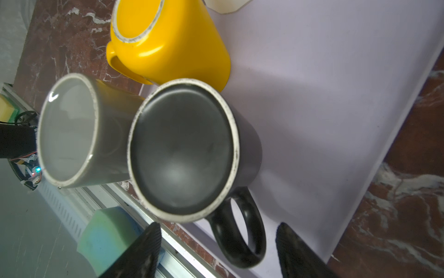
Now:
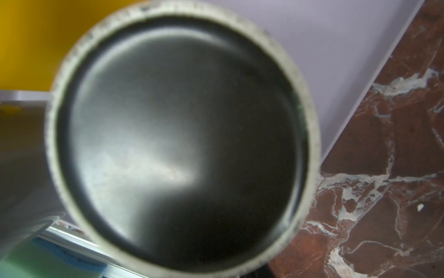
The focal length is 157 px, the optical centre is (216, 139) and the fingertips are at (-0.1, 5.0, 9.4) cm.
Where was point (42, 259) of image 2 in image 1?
[121, 222]
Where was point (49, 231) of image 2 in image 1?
[128, 204]
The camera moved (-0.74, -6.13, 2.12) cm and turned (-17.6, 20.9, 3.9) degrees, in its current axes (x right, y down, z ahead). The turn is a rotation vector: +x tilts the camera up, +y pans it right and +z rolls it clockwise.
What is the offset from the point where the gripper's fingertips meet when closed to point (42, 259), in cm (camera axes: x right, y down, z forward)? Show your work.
Match in image 1: (121, 222)
Lens distortion: small
Corrected for the turn = (121, 222) rotated by (17.6, -20.9, -3.9) degrees = (45, 193)
Disparity in y = 193 − 259 = -66 px
Pixels from centre = 193 − 139 = 54 px
Depth = (focal length × move down − pixels from centre × move ahead) / disparity = (157 × (-6.13) − 54 × 2.12) / (-66) = (-962.41 − 114.48) / (-66) = -1076.89 / (-66) = 16.3 cm
Right of the camera ≈ -18.2 cm
Down from the camera ≈ 11.7 cm
Offset = (right, down, depth) − fingertips = (-18.2, 11.7, 16.3) − (-0.1, 5.0, 9.4) = (-18.1, 6.7, 6.9) cm
Between the fingers? no
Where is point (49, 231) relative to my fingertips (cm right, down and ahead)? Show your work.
Match in image 1: (128, 204)
Lens distortion: small
Corrected for the turn = (128, 204) rotated by (17.6, -20.9, -3.9) degrees = (49, 173)
Disparity in y = 173 − 231 = -58 px
Pixels from centre = 173 − 139 = 34 px
Depth = (focal length × move down − pixels from centre × move ahead) / disparity = (157 × (-6.13) − 34 × 2.12) / (-58) = (-962.41 − 72.08) / (-58) = -1034.49 / (-58) = 17.8 cm
Right of the camera ≈ -19.0 cm
Down from the camera ≈ 9.7 cm
Offset = (right, down, depth) − fingertips = (-19.0, 9.7, 17.8) − (-0.1, 5.0, 9.4) = (-18.9, 4.7, 8.4) cm
Between the fingers? no
